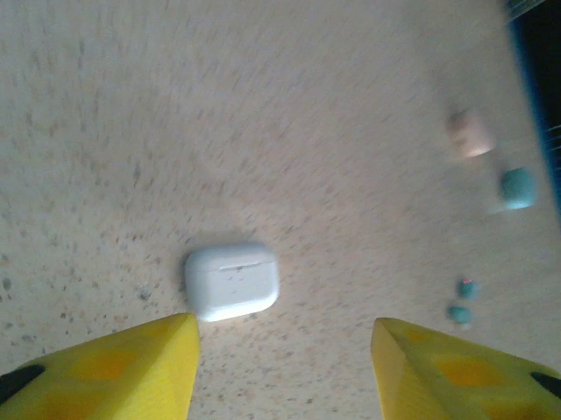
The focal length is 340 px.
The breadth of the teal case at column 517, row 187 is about 46 mm.
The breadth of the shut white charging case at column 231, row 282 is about 58 mm.
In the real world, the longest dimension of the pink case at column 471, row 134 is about 59 mm.
